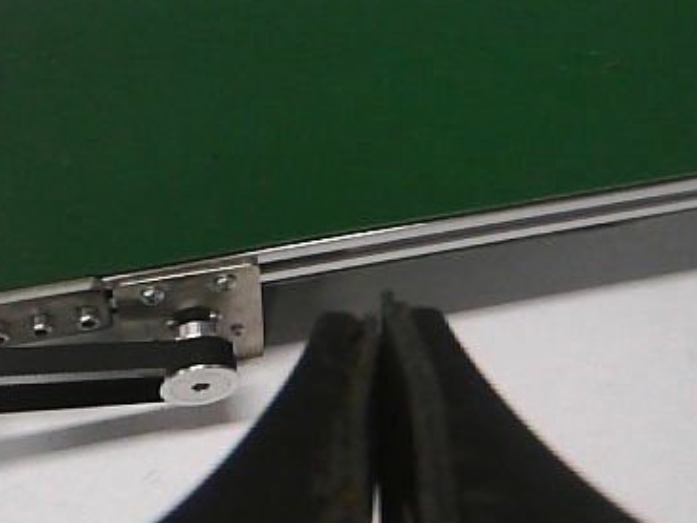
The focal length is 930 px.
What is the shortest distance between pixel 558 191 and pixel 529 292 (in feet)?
0.226

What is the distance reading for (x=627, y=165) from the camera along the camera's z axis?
0.345 metres

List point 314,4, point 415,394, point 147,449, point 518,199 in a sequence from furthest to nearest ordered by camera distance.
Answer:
point 314,4
point 147,449
point 518,199
point 415,394

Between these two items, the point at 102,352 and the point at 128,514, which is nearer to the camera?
the point at 102,352

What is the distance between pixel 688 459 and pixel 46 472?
0.237 m

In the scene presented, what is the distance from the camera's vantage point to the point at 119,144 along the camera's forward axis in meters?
0.348

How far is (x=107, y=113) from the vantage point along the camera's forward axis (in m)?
0.356

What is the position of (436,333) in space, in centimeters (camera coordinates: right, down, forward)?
(1.0, 0.8, 11.2)

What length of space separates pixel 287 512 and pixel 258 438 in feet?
0.049

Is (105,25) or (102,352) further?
(105,25)

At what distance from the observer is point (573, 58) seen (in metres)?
0.374

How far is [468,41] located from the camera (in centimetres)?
37.9

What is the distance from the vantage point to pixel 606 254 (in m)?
0.406

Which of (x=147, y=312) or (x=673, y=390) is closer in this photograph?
(x=147, y=312)

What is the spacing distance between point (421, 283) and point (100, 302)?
138mm

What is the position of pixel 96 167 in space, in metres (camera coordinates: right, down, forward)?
(-0.092, -0.035, 0.342)

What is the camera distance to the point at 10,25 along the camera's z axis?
0.378m

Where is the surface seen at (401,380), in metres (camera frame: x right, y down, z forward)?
(0.006, 0.013, 0.105)

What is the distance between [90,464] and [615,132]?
23.1 centimetres

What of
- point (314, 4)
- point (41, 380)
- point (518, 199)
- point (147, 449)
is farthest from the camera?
point (314, 4)

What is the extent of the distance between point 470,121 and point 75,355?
16.5 cm

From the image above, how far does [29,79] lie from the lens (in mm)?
364

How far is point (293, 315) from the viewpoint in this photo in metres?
0.390
